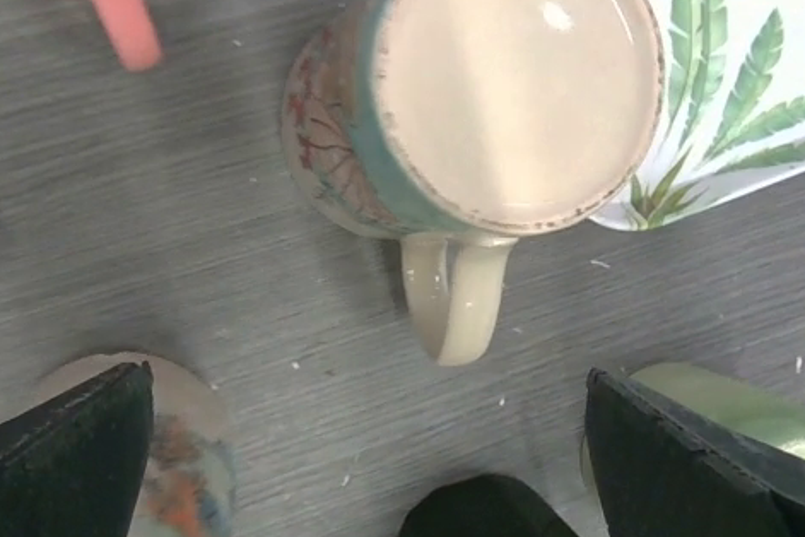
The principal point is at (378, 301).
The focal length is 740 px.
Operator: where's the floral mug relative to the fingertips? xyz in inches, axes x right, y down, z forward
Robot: (1.3, -2.8, 0.9)
